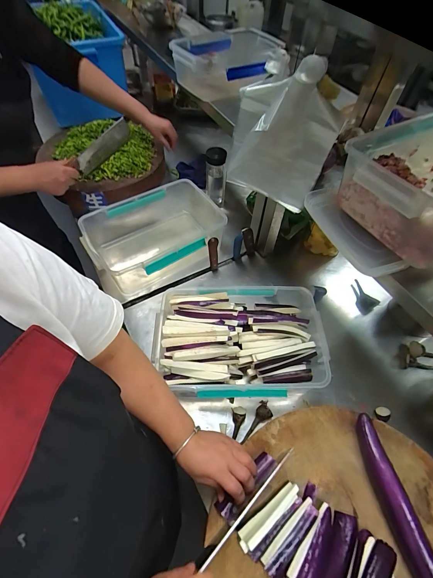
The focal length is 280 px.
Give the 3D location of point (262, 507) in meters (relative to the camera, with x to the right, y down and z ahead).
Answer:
(0.078, 0.375, 0.484)

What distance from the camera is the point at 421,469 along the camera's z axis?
520 millimetres

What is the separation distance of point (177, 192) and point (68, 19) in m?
0.937

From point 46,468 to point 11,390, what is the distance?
5.7cm

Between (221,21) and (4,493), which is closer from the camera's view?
(4,493)

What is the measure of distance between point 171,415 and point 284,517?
257 mm

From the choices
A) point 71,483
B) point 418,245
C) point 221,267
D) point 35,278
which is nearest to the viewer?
point 71,483

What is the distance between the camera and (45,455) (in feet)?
0.635

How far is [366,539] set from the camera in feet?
1.473

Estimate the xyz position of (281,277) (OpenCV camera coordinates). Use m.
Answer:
(0.197, -0.034, 0.861)

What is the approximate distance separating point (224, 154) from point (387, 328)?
27.45 inches

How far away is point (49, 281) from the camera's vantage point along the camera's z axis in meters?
0.262

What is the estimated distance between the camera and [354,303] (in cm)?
86.0

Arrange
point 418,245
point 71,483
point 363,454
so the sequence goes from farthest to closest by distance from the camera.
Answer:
point 363,454
point 418,245
point 71,483

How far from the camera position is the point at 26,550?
16.8 centimetres

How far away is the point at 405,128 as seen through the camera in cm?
52.2

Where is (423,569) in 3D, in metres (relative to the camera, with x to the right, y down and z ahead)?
(0.314, 0.425, 0.428)

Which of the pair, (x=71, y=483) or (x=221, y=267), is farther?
(x=221, y=267)

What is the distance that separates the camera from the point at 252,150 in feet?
2.008

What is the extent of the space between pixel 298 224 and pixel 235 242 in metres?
0.204

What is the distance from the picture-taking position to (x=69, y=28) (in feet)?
3.778

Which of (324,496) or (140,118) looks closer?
(324,496)

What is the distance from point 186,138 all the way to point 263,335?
1068 millimetres
